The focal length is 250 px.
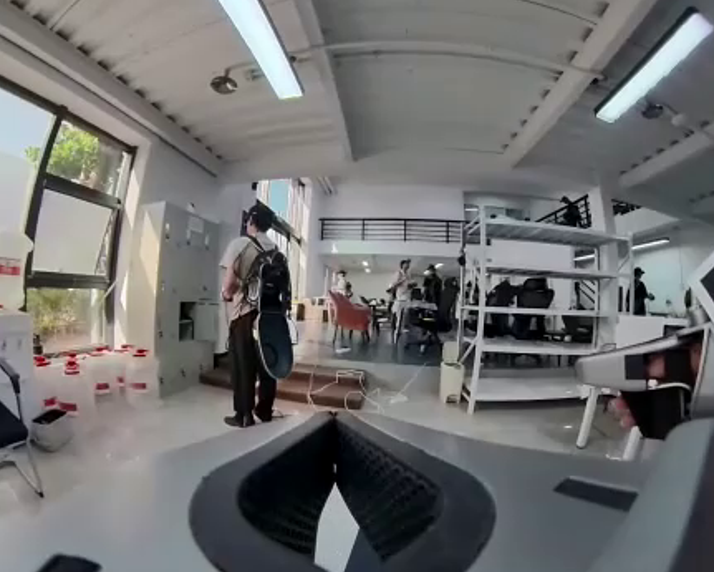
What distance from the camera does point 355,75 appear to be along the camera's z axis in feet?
5.599

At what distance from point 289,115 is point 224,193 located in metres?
1.688

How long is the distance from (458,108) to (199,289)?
10.272 feet

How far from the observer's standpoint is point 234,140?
2544mm

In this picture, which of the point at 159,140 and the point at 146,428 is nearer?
the point at 146,428

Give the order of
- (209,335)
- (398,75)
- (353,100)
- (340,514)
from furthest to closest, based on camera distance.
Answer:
(209,335), (353,100), (398,75), (340,514)

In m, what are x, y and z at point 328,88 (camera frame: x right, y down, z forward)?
(-0.185, -1.537, 1.651)

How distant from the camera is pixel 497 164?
2.699 metres

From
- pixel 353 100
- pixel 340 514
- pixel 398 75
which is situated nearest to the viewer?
pixel 340 514

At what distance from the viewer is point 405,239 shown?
5332 millimetres

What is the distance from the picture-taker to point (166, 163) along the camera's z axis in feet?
7.031

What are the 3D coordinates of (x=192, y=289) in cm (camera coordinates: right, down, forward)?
(-164.1, 2.4, 219.6)

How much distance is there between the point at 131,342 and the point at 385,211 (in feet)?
16.620

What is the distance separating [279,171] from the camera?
2954 mm

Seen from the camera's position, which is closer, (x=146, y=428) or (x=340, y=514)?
(x=340, y=514)

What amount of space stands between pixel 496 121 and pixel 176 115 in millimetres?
3275

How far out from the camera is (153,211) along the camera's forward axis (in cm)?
179.5

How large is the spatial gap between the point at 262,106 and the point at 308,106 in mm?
457

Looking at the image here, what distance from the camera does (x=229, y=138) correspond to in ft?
8.191

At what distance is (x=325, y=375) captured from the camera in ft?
8.228

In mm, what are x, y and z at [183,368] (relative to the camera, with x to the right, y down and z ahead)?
(-1690, 813, 2027)

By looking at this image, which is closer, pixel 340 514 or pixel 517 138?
pixel 340 514

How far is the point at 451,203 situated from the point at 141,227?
5552 millimetres
